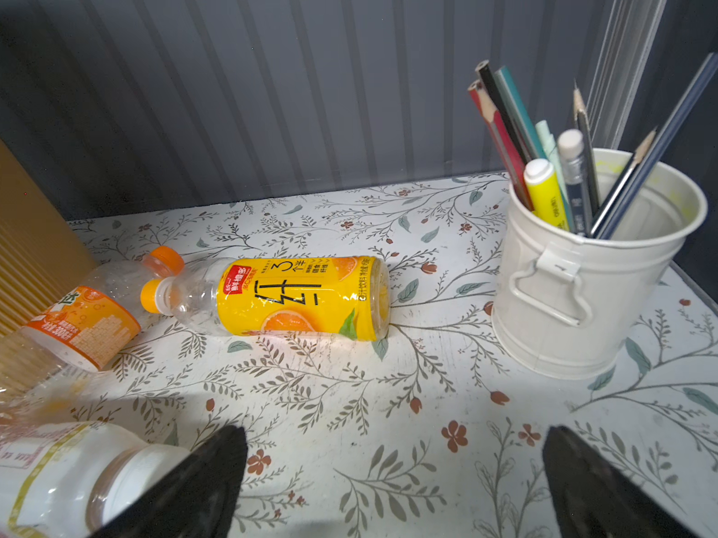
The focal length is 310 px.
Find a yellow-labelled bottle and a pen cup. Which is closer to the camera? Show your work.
Yellow-labelled bottle: pixel (299, 298), depth ≈ 22.6 cm
Pen cup: pixel (565, 308), depth ≈ 16.8 cm
Comparison: 16.8 < 22.6
Answer: pen cup
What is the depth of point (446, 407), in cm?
21.0
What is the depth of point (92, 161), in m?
0.449
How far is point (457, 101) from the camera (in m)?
0.408
